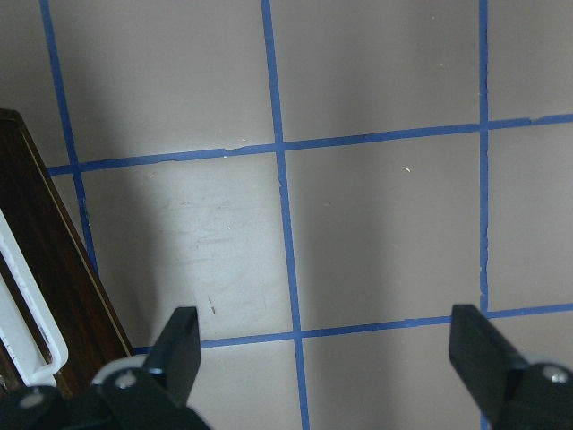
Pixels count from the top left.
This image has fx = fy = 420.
spatial distance point (413, 28) to point (171, 219) (cm) = 35.0
distant one of point (269, 369), point (303, 34) = point (269, 369)
point (171, 219) distance to camera (cm) = 49.6
depth at point (147, 282) (cm) = 51.0
sensor-to-point (413, 28) distance (cm) = 46.2
point (95, 153) camera depth (cm) = 47.8
